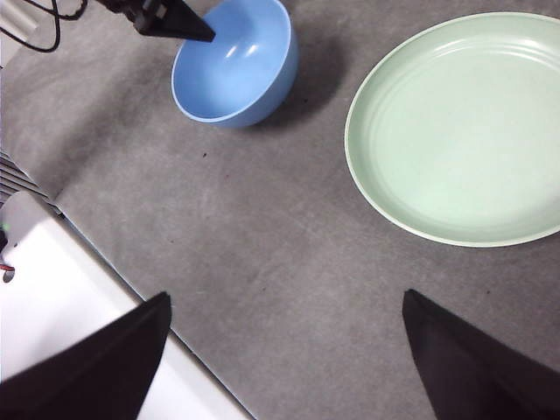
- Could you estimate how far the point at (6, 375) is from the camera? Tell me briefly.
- 16.7 inches.
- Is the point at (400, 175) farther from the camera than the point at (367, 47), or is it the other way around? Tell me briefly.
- The point at (367, 47) is further.
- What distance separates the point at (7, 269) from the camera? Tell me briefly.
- It's 18.7 inches away.
